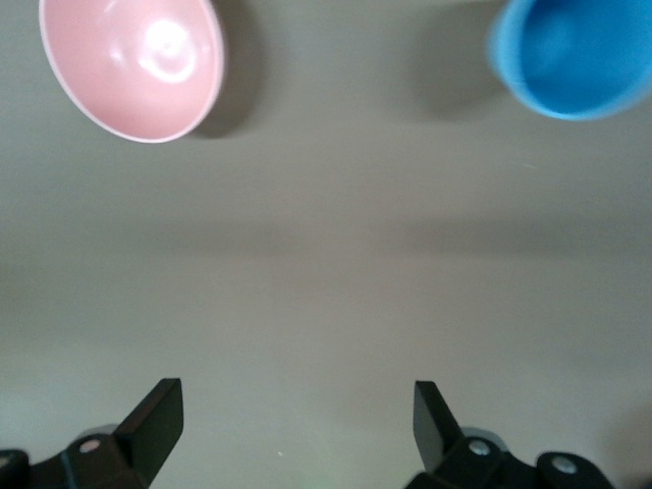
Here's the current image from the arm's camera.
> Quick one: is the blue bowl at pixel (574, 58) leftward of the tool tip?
No
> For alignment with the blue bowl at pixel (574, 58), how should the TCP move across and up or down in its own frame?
You'd move 18.6 cm to the right and 17.8 cm up.
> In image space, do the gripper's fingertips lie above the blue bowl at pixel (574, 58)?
No.
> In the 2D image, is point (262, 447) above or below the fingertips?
In the 2D image, point (262, 447) is below the fingertips.
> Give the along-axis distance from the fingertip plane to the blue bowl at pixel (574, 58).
Around 13.3 cm to go.
